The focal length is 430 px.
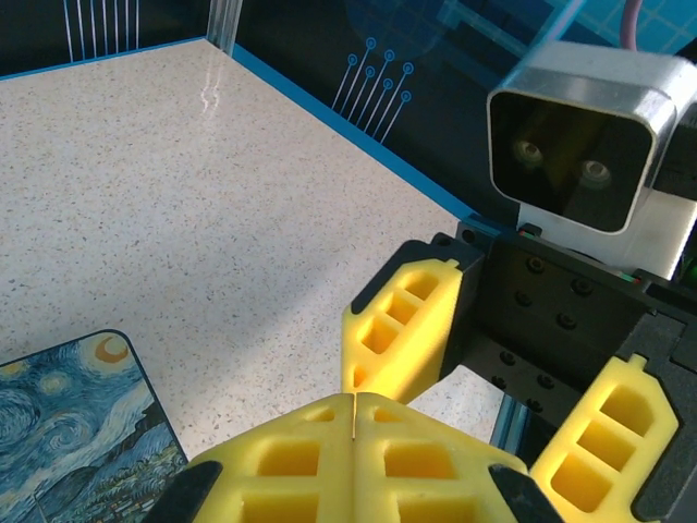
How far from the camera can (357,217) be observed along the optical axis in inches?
23.41

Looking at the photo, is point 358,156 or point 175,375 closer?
point 175,375

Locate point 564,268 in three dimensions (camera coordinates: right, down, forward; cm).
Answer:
(7.1, 0.3, 13.8)

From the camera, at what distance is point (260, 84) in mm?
718

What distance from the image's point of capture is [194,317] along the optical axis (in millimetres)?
408

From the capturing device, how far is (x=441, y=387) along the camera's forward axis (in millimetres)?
465

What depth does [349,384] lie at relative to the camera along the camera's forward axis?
128 mm

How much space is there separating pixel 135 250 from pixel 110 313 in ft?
0.251

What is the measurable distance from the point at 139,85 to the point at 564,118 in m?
0.640

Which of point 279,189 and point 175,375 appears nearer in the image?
point 175,375

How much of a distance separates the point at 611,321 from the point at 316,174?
524mm

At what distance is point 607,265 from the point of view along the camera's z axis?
14.3cm

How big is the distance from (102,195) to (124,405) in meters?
0.278

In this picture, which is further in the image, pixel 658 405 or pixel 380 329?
pixel 380 329

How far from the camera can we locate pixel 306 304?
46.8 cm

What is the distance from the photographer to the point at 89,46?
600 millimetres

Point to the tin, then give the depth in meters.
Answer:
(76,437), 0.250 meters

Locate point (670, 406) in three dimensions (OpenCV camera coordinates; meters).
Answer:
(0.079, 0.036, 0.103)
